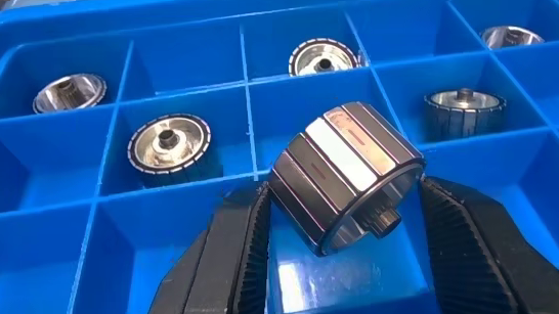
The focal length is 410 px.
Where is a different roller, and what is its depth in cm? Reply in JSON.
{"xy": [342, 176], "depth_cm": 9.0}
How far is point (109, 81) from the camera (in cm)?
18.1
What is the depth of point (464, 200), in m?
0.080
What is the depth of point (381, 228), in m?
0.094
